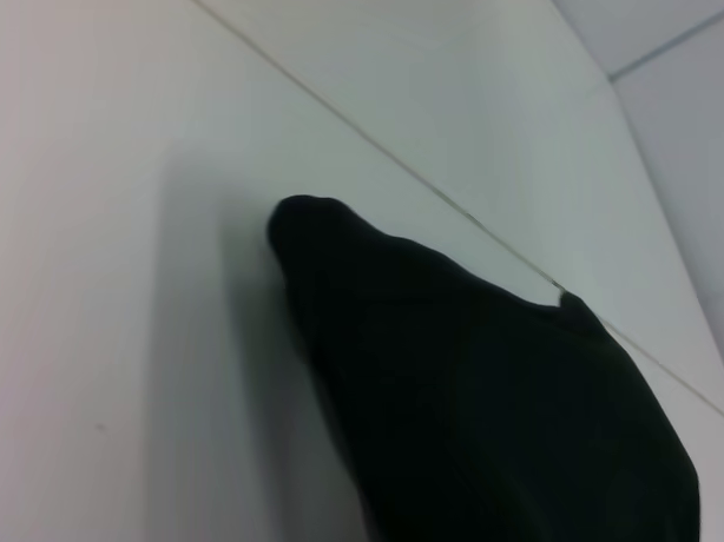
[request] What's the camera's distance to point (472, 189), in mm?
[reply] 431 millimetres
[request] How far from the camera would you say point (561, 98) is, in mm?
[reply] 733 millimetres
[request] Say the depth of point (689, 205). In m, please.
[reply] 0.894 metres
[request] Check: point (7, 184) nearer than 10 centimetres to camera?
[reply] nope
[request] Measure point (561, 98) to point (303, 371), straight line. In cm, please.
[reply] 58.4 centimetres
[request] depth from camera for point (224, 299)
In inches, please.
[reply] 8.6 inches
